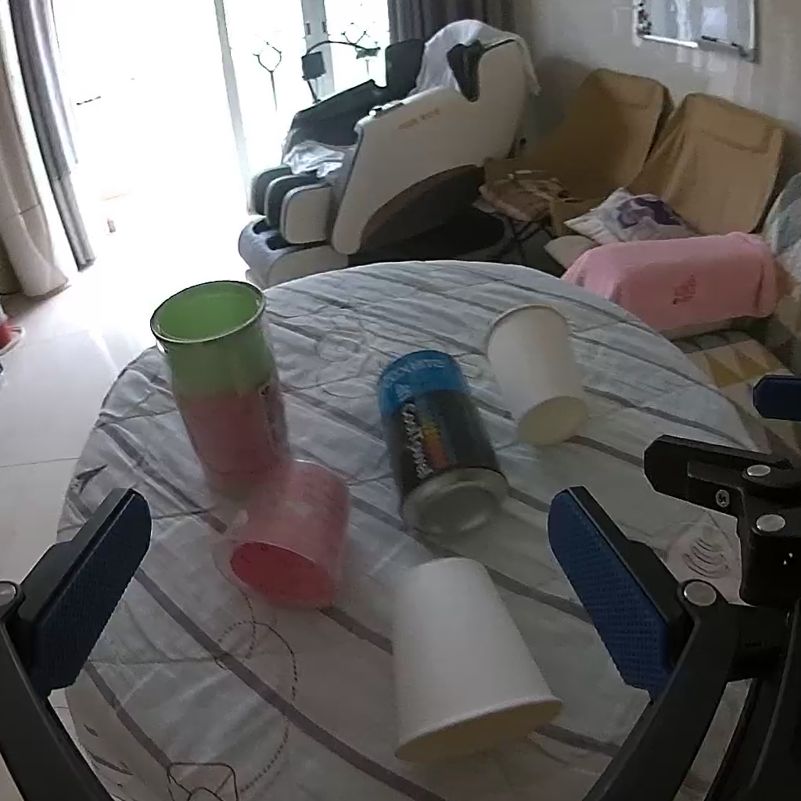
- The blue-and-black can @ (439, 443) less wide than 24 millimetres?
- nope
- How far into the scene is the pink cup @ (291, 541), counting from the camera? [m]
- Its depth is about 0.218 metres.
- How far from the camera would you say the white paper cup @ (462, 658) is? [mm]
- It's about 159 millimetres away.
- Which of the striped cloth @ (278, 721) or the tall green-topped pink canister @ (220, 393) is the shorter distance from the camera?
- It looks like the striped cloth is nearer.
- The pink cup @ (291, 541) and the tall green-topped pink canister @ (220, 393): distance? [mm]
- ~91 millimetres
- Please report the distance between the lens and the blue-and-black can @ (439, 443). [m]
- 0.261 metres.
